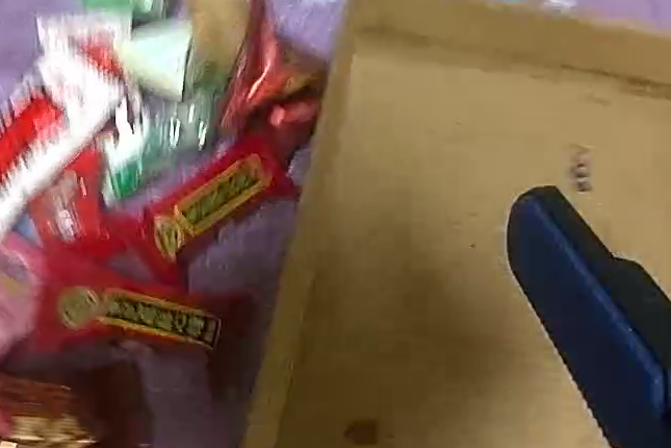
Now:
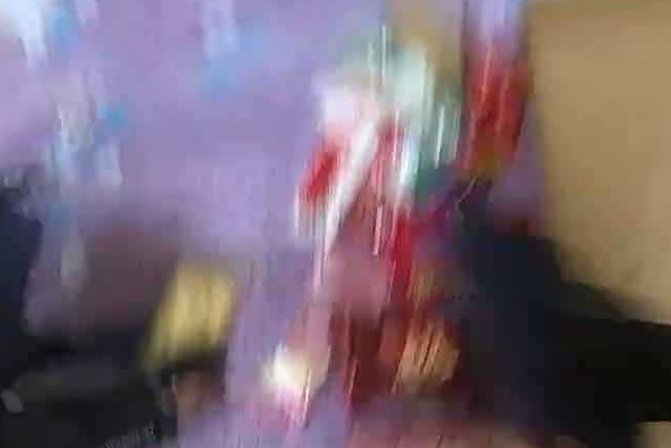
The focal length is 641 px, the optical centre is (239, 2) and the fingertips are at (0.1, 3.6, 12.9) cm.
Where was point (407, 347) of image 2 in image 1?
[34, 399]
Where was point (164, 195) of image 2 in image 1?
out of view
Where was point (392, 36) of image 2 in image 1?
[163, 0]
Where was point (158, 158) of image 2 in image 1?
out of view
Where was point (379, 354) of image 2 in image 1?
out of view
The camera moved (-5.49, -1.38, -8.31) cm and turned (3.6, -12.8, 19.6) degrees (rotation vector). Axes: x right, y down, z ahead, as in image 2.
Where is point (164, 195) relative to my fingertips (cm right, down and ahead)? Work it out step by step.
Same point in image 1: out of view, so can't triangulate
Estimated depth ~ 35.5 cm
Right of the camera ~ -4.3 cm
Down from the camera ~ 11.0 cm
From the fingertips = (right, down, depth) - fingertips = (-4.3, 11.0, 35.5) - (0.1, 3.6, 12.9) = (-4.4, 7.4, 22.6) cm
Between the fingers? no
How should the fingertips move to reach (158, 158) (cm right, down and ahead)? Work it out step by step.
Same point in image 1: out of view, so can't triangulate
Estimated depth ~ 37.6 cm
Right of the camera ~ -4.9 cm
Down from the camera ~ 9.4 cm
From the fingertips = (right, down, depth) - fingertips = (-4.9, 9.4, 37.6) - (0.1, 3.6, 12.9) = (-5.0, 5.8, 24.7) cm
Between the fingers? no
